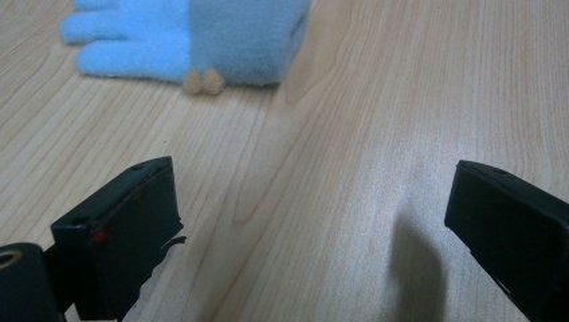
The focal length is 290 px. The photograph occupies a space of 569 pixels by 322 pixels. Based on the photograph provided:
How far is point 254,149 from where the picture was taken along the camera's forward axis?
122 millimetres

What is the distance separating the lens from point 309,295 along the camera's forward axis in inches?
3.80

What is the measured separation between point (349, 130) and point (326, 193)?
0.031 meters

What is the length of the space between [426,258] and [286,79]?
9.6 cm

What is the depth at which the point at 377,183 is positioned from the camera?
0.377 ft

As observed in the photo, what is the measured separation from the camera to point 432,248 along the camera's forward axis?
4.07 inches

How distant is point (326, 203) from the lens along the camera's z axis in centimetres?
11.1

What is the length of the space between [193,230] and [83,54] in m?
0.107

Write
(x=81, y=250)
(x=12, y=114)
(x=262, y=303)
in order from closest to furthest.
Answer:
(x=81, y=250), (x=262, y=303), (x=12, y=114)

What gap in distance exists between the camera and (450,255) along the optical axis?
0.336ft

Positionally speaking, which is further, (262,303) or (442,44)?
(442,44)

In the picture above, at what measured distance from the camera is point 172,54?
136 mm

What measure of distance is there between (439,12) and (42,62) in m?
0.214

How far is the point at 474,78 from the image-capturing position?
0.140m

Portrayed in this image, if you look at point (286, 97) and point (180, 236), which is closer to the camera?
point (180, 236)

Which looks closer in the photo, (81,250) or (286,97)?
(81,250)

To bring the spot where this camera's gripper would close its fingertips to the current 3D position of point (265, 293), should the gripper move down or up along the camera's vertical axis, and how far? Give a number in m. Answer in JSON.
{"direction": "down", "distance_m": 0.037}

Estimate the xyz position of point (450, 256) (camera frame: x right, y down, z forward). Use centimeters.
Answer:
(5.8, 3.4, 10.2)

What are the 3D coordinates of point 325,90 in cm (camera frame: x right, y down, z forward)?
(1.9, -3.3, 13.6)

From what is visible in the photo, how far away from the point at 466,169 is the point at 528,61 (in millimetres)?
110

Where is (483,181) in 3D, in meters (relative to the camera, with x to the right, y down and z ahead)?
(0.052, 0.005, 0.075)

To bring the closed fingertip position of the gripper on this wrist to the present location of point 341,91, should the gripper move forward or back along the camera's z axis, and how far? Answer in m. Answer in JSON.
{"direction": "forward", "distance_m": 0.023}

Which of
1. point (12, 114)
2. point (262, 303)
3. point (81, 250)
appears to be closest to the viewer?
point (81, 250)

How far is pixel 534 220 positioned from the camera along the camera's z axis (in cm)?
6.2

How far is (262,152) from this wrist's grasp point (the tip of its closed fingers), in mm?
23

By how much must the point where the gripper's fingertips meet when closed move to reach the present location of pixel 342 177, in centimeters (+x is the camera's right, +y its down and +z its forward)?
(1.4, -0.1, 0.2)

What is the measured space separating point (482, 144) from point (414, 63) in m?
0.051
